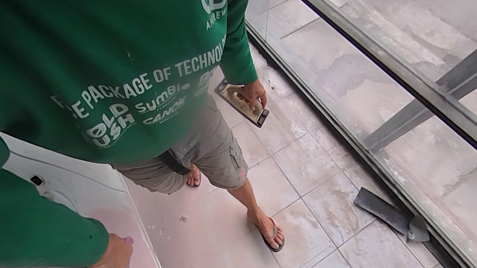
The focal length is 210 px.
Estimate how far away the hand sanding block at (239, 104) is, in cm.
81.9
